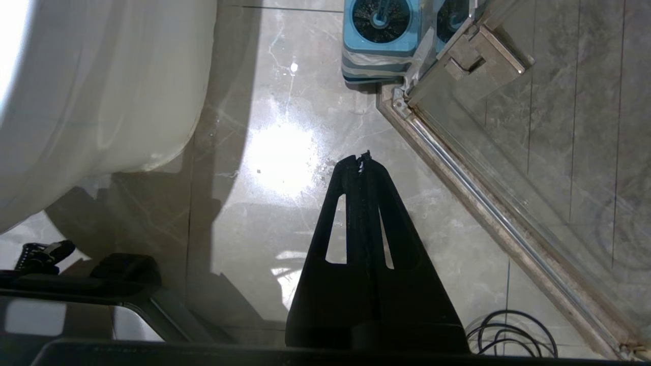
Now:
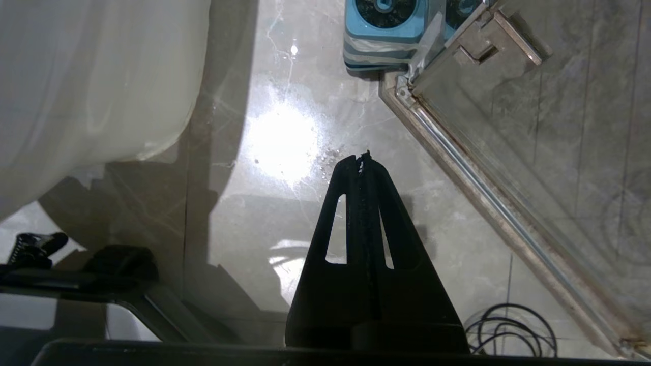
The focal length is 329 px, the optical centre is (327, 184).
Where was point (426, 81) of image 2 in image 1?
[420, 92]
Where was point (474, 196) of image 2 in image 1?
[470, 203]
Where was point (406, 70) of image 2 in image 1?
[401, 82]
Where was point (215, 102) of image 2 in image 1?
[218, 115]
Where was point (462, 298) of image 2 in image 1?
[462, 304]
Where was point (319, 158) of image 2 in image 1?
[319, 168]
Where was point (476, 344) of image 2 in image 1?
[476, 351]
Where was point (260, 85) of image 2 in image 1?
[262, 98]
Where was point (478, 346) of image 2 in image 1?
[479, 353]
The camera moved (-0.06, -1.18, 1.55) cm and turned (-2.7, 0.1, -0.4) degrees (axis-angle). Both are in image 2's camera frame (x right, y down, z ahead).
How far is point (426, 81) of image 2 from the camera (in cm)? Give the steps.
Same point in image 1: (420, 92)
Lens distortion: small
With the camera's turn undone = (420, 92) rotated by (2.7, -0.1, 0.4) degrees = (421, 76)
Shift in x = 421 - 426 = -5 px, too small to triangulate
Depth ≈ 42.9 cm
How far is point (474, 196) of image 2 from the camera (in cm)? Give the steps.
Same point in image 1: (470, 203)
Lens distortion: small
With the camera's turn undone = (470, 203) rotated by (2.7, -0.1, 0.4) degrees = (469, 188)
Shift in y = 188 - 196 = -8 px, too small to triangulate
Depth ≈ 52.5 cm
